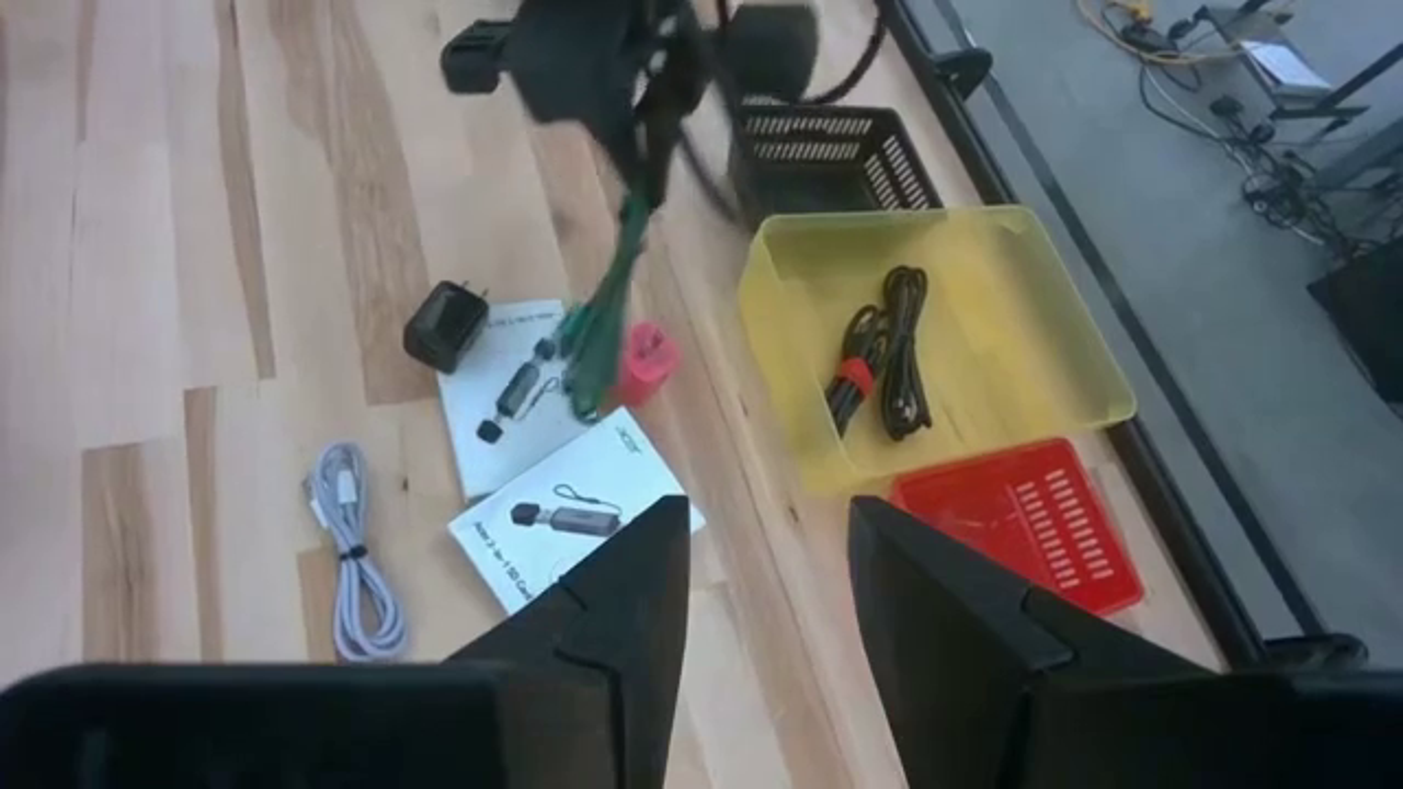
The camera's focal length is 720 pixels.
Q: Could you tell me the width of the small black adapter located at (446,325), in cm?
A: 3.2 centimetres
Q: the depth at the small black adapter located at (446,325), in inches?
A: 15.2 inches
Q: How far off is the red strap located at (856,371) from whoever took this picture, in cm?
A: 48.2 centimetres
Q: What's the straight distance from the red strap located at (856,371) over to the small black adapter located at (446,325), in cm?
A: 26.2 centimetres
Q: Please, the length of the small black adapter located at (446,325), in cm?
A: 4.6 centimetres
